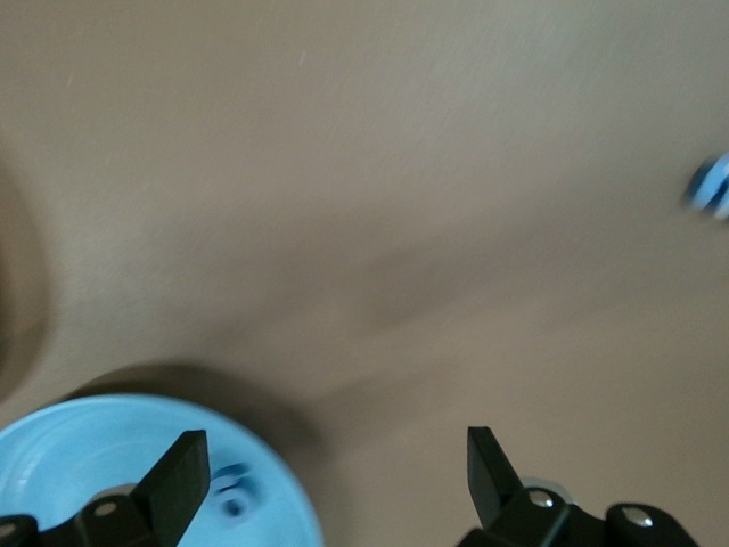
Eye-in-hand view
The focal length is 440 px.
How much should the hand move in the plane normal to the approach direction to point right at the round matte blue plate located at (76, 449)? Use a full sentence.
The in-plane displacement from the gripper axis to the round matte blue plate located at (76, 449) amounts to 0.150 metres to the left and 0.046 metres down.

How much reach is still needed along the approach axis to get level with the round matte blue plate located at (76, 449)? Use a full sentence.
To be level with the round matte blue plate located at (76, 449), the gripper must still advance 0.076 metres.

